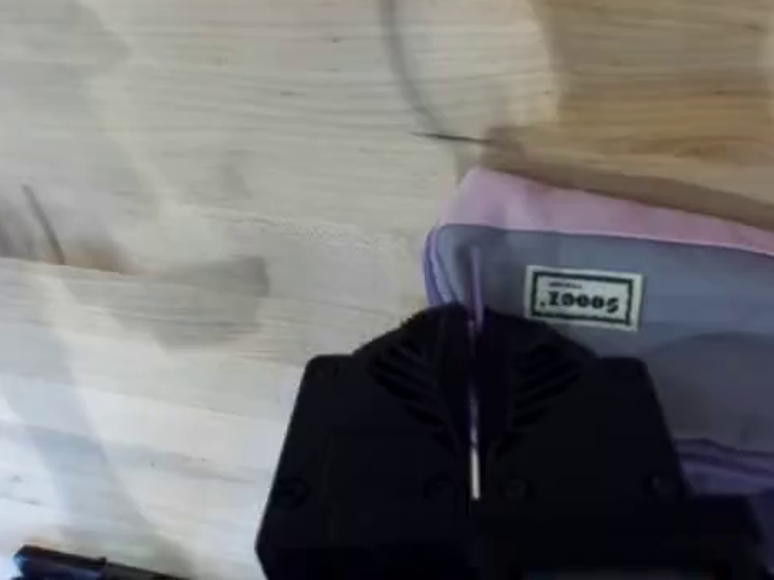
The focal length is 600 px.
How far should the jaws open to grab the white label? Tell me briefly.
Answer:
0.019 meters, roughly.
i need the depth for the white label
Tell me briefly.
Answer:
0.214 meters or so.
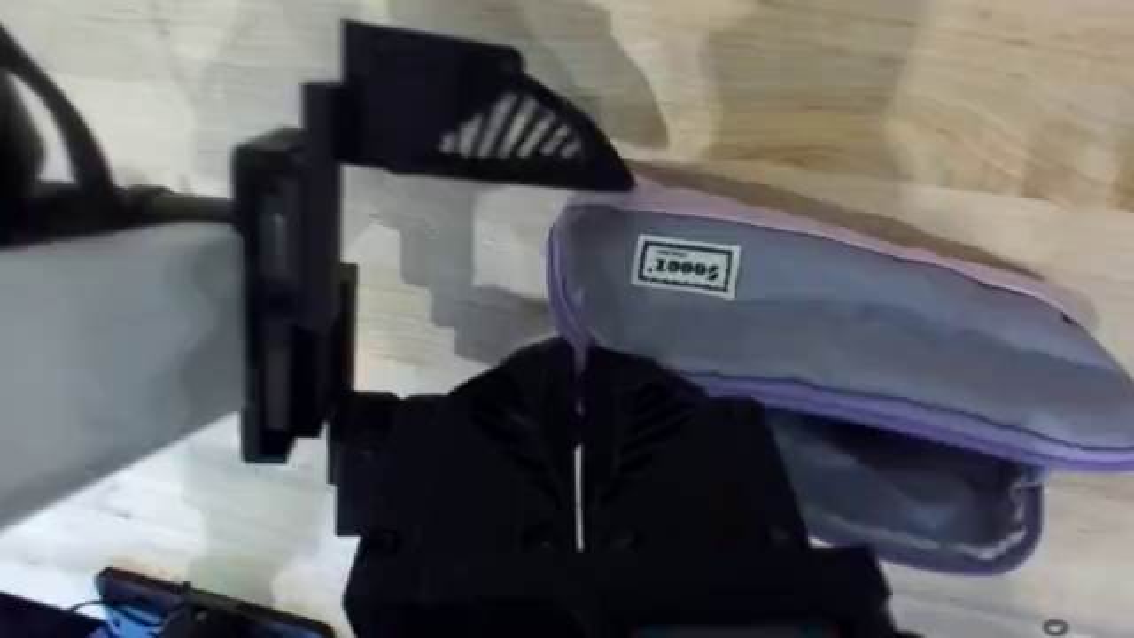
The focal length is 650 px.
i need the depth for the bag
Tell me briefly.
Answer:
0.216 meters or so.
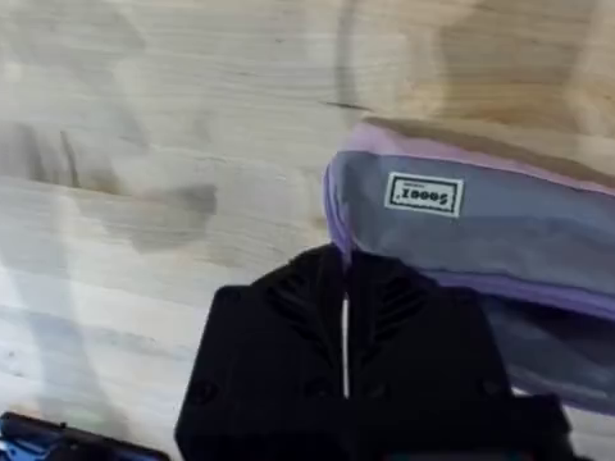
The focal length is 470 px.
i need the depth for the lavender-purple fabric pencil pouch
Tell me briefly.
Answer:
0.223 meters or so.
